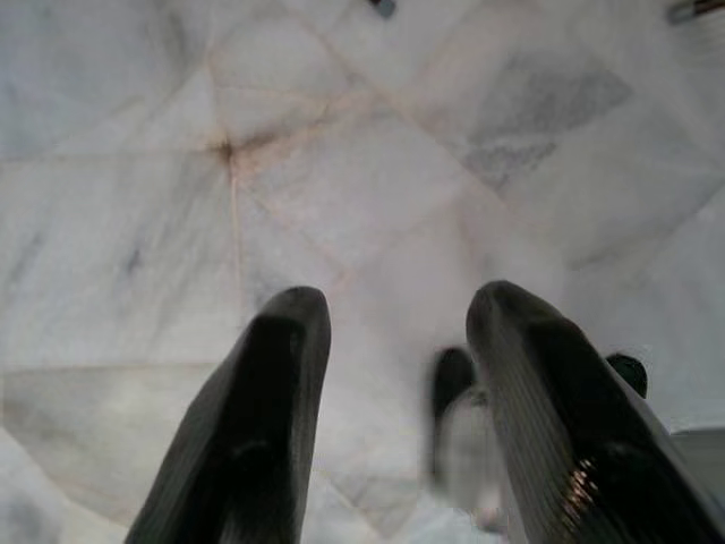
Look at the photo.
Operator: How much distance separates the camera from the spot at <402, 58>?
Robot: 68.4 centimeters.
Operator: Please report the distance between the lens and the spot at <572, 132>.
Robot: 67.7 centimeters.
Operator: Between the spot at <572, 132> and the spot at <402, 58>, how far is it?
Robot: 27.6 centimeters.
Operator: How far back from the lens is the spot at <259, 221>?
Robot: 68.1 centimeters.
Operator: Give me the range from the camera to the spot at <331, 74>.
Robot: 68.8 centimeters.
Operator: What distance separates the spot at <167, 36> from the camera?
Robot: 73.0 centimeters.
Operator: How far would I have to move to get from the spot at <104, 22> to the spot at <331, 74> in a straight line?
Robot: 42.4 centimeters.
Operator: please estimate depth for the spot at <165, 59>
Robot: 72.4 centimeters.
